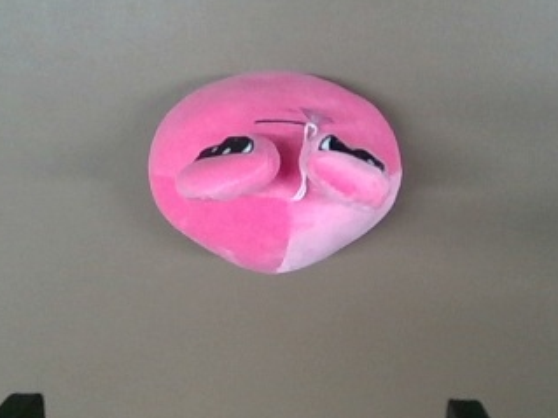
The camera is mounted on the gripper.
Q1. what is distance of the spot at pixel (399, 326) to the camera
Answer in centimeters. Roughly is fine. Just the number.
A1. 60

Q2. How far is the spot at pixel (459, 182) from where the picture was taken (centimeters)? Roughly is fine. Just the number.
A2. 57

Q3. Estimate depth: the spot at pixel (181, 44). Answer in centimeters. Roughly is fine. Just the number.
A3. 56

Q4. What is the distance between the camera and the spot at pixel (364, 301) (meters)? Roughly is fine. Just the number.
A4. 0.60

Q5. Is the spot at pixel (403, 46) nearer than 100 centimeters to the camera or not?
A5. Yep.

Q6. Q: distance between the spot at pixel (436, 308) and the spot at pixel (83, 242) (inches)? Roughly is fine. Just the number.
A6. 12

